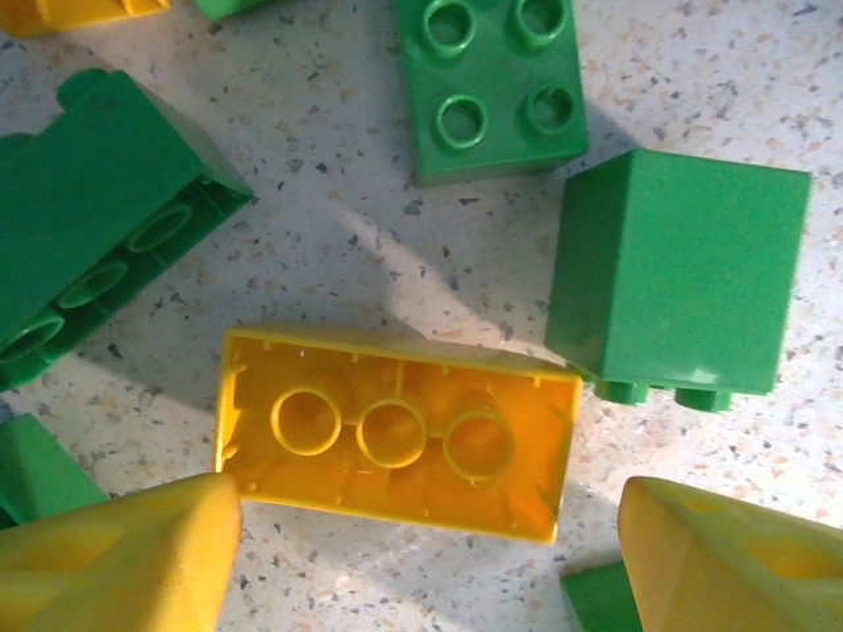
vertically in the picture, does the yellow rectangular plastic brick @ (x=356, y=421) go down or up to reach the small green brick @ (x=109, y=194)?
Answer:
up
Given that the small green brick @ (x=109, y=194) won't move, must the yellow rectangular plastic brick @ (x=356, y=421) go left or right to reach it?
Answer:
left
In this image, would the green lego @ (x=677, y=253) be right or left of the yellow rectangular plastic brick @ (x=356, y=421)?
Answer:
right
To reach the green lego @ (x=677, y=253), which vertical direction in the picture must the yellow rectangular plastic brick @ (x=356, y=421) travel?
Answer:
up
